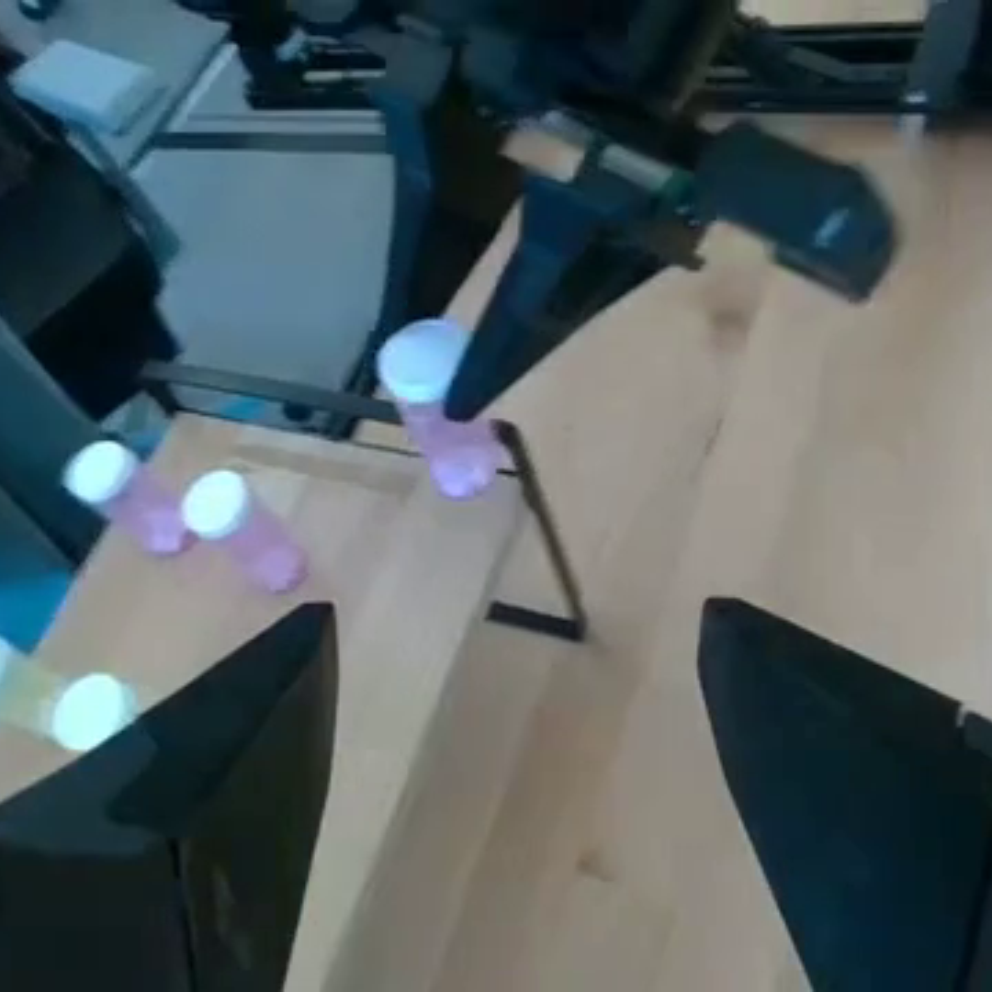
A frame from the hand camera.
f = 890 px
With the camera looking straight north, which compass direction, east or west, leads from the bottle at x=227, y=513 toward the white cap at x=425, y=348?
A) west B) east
B) east
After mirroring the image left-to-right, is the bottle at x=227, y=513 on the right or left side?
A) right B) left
A) right
